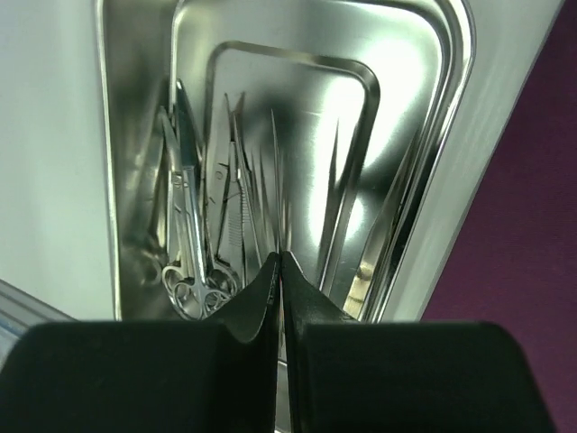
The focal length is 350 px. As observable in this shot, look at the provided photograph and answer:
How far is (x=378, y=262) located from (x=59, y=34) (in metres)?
0.25

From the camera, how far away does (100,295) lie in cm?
30.8

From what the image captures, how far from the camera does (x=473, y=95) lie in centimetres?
14.6

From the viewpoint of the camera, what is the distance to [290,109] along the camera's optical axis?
17.9cm

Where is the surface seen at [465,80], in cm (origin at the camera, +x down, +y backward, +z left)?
(-5.6, -14.5, -7.6)

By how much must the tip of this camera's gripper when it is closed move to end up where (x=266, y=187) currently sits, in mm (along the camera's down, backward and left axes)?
(-36, -50, 9)

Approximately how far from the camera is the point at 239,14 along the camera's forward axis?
6.81 inches

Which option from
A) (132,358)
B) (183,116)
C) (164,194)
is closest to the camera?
(132,358)

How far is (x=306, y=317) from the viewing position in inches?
3.17

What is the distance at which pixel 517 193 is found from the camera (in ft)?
0.49

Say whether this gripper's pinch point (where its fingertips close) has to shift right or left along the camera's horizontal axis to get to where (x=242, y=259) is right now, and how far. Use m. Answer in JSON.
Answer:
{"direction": "left", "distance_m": 0.026}

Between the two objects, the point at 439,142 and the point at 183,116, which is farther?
the point at 183,116

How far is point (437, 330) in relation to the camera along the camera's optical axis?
0.110 ft

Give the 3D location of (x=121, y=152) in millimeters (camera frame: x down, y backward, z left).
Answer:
(-34, -190, 89)

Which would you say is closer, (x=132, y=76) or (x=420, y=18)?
(x=420, y=18)

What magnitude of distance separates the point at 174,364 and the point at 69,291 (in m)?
0.36

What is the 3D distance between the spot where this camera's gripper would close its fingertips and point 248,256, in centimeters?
7.4

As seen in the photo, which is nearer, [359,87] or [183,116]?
[359,87]

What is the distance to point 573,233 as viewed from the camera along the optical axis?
0.15m

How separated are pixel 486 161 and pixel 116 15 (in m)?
0.18

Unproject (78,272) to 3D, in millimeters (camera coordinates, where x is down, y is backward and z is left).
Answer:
(52, -310, 184)

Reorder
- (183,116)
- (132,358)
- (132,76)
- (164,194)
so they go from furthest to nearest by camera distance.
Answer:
(164,194)
(183,116)
(132,76)
(132,358)

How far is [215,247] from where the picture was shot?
225mm

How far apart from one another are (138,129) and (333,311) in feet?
0.55

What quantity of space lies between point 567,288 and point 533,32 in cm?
11.0

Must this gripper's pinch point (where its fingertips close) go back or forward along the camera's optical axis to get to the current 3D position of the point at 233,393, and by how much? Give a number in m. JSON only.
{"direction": "back", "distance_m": 0.109}
